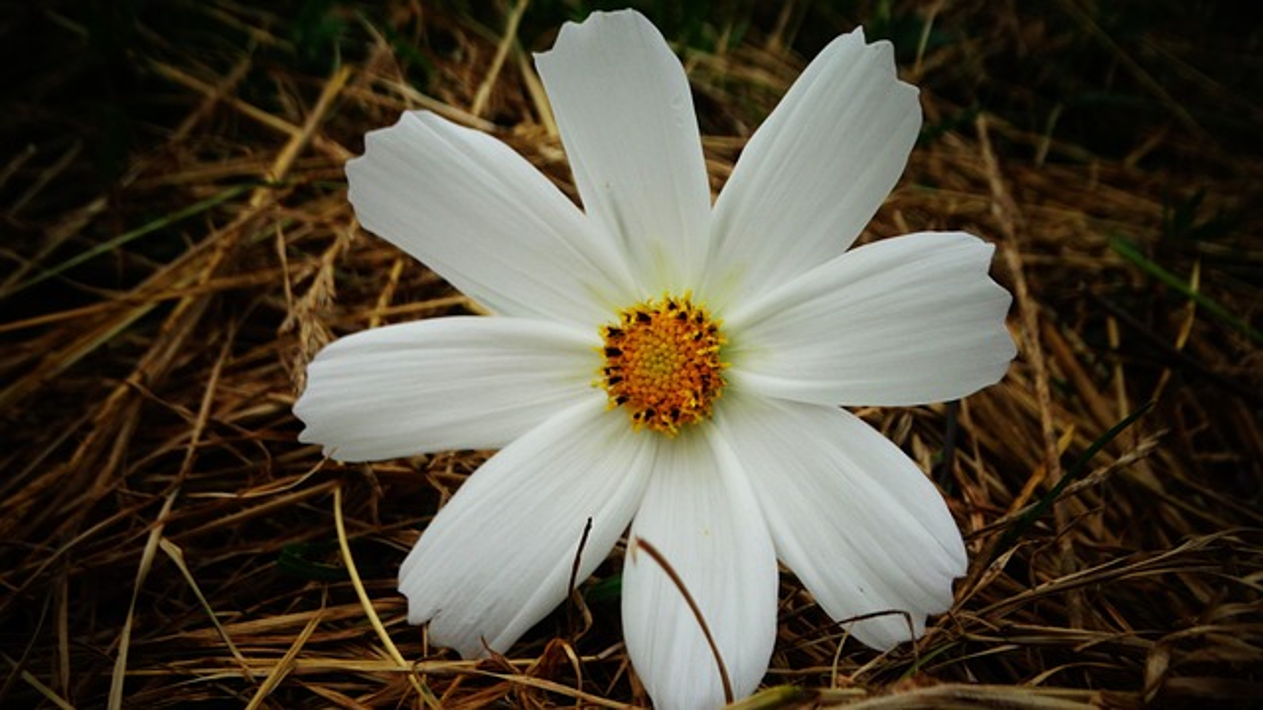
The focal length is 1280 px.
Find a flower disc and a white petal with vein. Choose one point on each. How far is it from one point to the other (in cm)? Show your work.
Flower disc: at (664, 363), depth ≈ 13.0 cm
White petal with vein: at (441, 387), depth ≈ 12.8 cm
Gap across the image ≈ 2.3 cm
Depth gap = 13.0 - 12.8 = 0.2 cm
Straight-line distance = sqrt(gap across the image^2 + depth gap^2) = sqrt(2.3^2 + 0.2^2) = 2.3 cm
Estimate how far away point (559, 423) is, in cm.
13.0
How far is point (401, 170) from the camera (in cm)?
12.8
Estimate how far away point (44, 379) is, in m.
0.163
